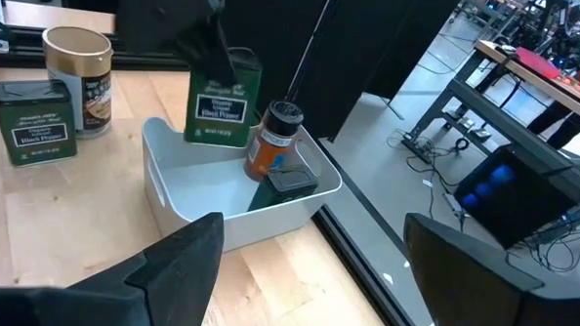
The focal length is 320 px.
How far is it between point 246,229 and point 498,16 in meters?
5.54

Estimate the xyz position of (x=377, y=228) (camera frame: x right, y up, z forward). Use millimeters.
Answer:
(465, -353, 1689)

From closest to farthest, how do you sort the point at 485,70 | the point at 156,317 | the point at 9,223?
1. the point at 156,317
2. the point at 9,223
3. the point at 485,70

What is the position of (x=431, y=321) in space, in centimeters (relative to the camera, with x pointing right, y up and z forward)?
(62.1, -70.0, 137.9)

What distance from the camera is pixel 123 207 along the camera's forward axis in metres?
0.33

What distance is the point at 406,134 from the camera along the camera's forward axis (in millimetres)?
2593

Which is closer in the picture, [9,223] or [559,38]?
[9,223]

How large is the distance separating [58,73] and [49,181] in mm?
108

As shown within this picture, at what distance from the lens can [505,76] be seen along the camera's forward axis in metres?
2.67

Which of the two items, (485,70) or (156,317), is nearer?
(156,317)

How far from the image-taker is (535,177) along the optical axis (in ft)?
6.05

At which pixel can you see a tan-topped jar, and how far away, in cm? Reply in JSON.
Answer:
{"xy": [79, 65], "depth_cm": 30.7}

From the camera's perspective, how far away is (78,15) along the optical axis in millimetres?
543

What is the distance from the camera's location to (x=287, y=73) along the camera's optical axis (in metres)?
1.50

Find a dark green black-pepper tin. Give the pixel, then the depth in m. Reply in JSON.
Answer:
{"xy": [222, 103], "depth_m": 0.277}

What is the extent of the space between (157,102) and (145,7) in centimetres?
33.1

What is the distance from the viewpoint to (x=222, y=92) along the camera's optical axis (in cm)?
27.1

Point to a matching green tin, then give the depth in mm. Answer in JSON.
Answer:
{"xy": [34, 119], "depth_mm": 292}

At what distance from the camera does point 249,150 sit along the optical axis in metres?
0.41

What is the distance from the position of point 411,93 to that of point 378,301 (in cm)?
337.7
